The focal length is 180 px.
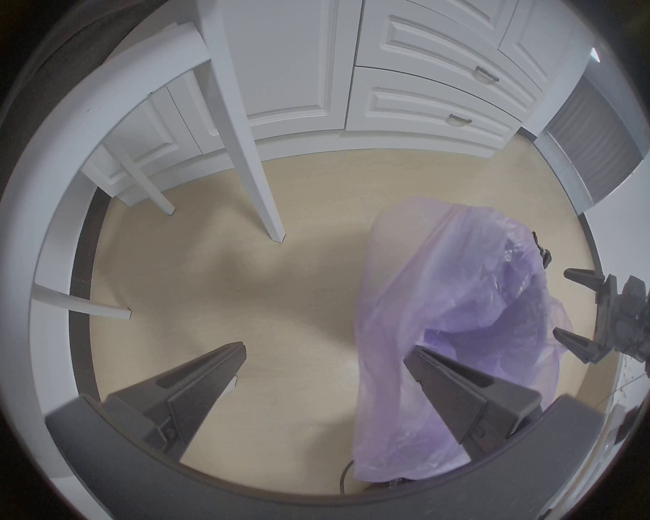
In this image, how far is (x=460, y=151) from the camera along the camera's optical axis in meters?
0.55

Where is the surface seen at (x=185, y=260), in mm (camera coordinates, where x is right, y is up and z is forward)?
(-355, 2, 374)

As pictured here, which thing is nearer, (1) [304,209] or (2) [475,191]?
(1) [304,209]

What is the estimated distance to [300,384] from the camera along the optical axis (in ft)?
0.99

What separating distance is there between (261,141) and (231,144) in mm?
330

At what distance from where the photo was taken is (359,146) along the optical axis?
1.635 ft

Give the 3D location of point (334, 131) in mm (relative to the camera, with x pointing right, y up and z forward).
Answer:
(29, 367, 430)

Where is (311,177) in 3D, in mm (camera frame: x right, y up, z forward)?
(-38, 233, 464)

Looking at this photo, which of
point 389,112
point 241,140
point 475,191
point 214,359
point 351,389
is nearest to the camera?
point 214,359

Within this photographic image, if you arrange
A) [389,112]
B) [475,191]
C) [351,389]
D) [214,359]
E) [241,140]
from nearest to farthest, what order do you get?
[214,359] → [241,140] → [351,389] → [389,112] → [475,191]

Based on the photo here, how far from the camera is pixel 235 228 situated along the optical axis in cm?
40.6

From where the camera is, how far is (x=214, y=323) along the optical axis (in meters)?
0.33

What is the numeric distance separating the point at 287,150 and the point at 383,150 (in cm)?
31.5

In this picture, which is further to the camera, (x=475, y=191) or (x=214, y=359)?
(x=475, y=191)

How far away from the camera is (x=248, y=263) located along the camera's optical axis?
0.38 metres

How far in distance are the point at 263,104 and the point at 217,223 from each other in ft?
1.03

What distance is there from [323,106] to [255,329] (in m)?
0.54

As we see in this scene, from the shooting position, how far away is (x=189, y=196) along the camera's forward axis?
43.4 cm

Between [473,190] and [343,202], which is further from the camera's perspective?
[473,190]

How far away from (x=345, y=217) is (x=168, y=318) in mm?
507

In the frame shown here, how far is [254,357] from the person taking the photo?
0.32 m

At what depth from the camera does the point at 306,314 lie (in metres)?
0.35

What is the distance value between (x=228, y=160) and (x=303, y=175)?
0.758 feet
